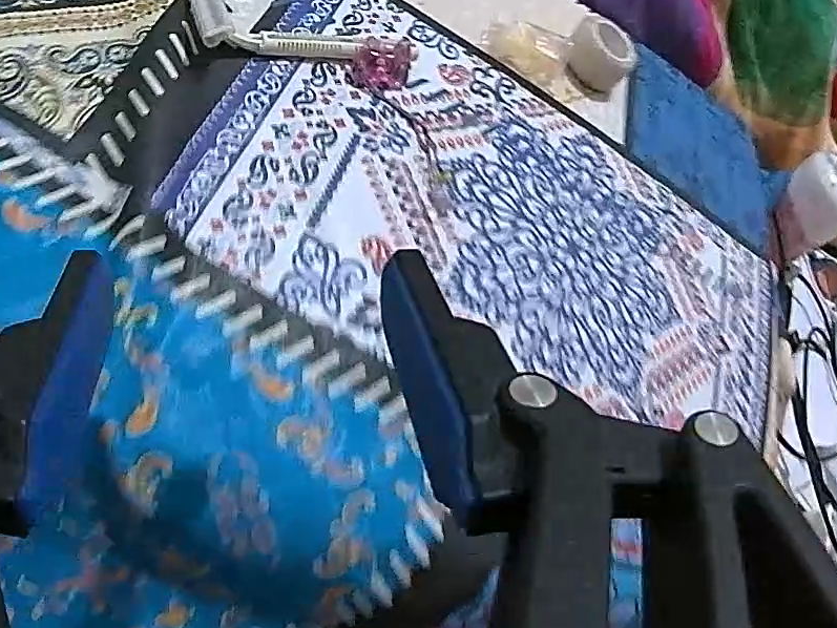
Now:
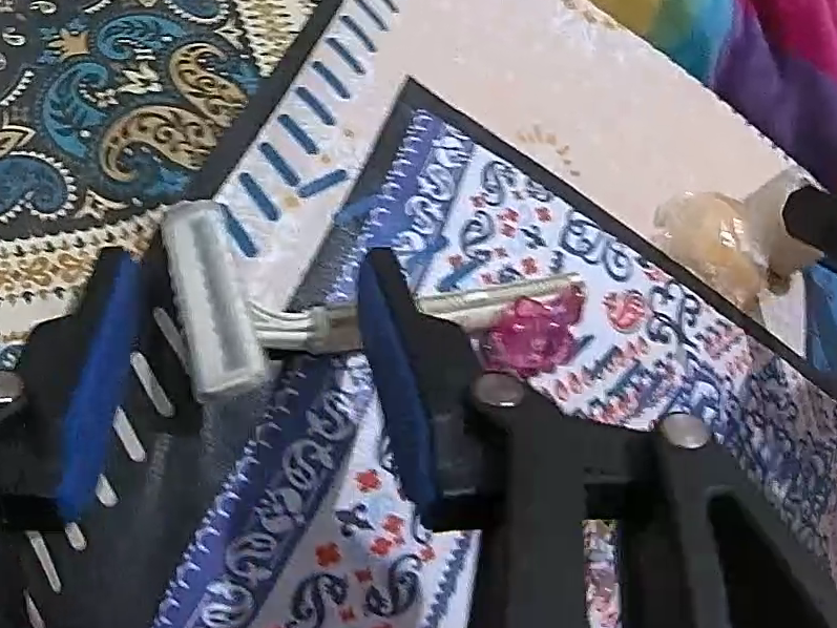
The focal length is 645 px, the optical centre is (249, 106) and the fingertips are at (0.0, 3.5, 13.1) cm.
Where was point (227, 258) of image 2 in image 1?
[219, 2]
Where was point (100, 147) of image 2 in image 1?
out of view
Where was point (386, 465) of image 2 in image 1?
[298, 108]
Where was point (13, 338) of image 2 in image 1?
[113, 43]
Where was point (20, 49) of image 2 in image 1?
out of view
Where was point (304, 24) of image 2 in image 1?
out of view
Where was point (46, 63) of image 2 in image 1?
out of view
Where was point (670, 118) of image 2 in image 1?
out of view
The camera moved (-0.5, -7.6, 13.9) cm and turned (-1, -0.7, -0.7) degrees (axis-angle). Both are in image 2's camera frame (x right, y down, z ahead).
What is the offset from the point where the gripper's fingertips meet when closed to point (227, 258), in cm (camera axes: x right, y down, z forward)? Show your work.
In image 1: (219, 2)
Lens distortion: small
Without the rotation = (219, 2) rotated by (1, 0.7, 0.7) degrees = (228, -10)
Shift in y = -10 - 258 = -268 px
Pixels from centre = -10 - 106 = -116 px
Depth = (focal length * move down - pixels from centre * move ahead) / shift = (645 * (-7.6) - (-116) * 13.9) / (-268) = (-4902 - (-1612.4)) / (-268) = -3289.6 / (-268) = 12.3 cm
Right of the camera = (x - centre x) * depth / focal length = (227 - 249) * 12.3 / 645 = -0.4 cm
Down from the camera = (y - centre y) * depth / focal length = (258 - 106) * 12.3 / 645 = 2.9 cm
Offset = (right, down, depth) - fingertips = (-0.4, 2.9, 12.3) - (0.0, 3.5, 13.1) = (-0.4, -0.6, -0.8) cm
If I closed now, would that point be between the fingertips? yes
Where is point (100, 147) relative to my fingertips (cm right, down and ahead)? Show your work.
In image 1: out of view, so can't triangulate
Depth by eye: about 14.1 cm
Right of the camera = (x - centre x) * depth / focal length = (100 - 249) * 14.1 / 645 = -3.3 cm
Down from the camera = (y - centre y) * depth / focal length = (147 - 106) * 14.1 / 645 = 0.9 cm
Offset = (right, down, depth) - fingertips = (-3.3, 0.9, 14.1) - (0.0, 3.5, 13.1) = (-3.3, -2.6, 1.0) cm
If I closed now, would that point be between the fingertips? no
